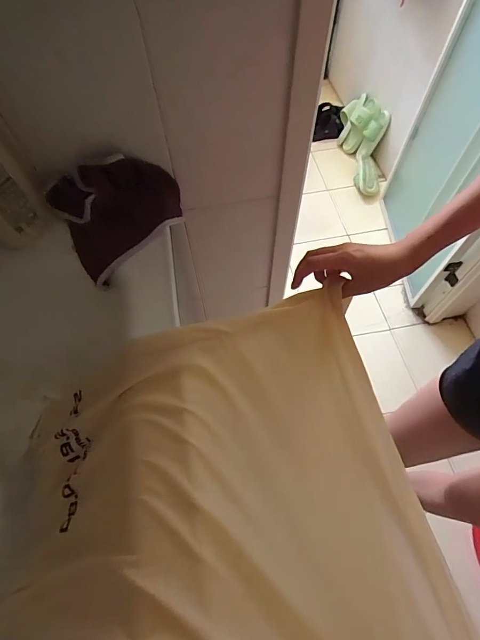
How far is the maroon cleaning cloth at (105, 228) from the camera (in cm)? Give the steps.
Endpoints: (82, 267), (175, 179)
Real size ≈ 18.9 cm
Size in pixels = √((175 - 82)² + (267 - 179)²) = 128 px
Focal length ≈ 340 px
Depth = focal length · real size / size in pixels = 340 · 18.9 / 128 = 50.2 cm
